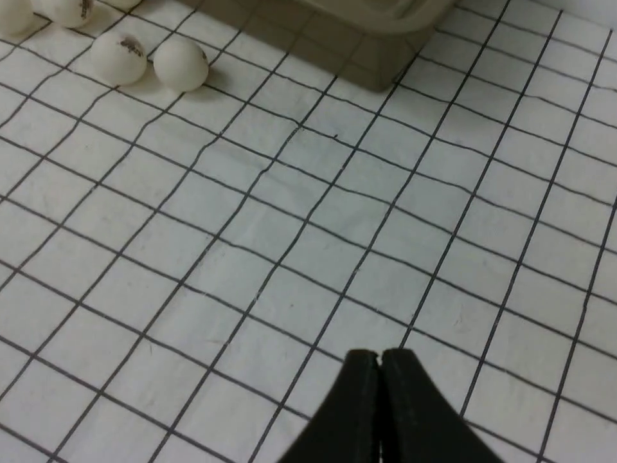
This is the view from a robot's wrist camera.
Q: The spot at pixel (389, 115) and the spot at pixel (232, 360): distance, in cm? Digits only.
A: 23.5
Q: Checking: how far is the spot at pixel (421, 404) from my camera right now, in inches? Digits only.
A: 3.5
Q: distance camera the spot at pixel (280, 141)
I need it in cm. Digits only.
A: 45.9
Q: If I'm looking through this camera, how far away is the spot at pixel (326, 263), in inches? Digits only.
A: 15.6
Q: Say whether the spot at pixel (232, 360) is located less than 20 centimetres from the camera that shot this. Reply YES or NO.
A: NO.
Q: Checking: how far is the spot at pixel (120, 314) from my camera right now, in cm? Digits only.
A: 38.1
